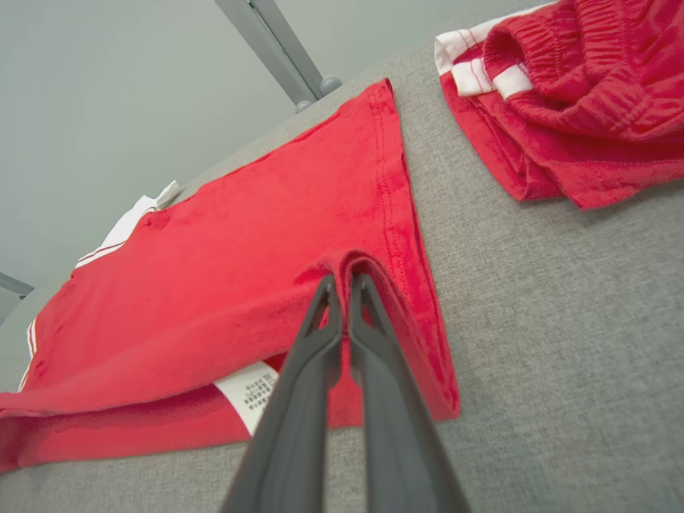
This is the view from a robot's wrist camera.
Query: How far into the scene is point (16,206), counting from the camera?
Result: 73.7cm
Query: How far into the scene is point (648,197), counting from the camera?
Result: 13.0cm
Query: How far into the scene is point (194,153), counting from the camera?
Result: 68.1cm
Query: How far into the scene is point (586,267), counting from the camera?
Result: 12.9cm
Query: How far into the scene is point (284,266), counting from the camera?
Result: 20.8cm
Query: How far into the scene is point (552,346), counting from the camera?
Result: 12.3cm
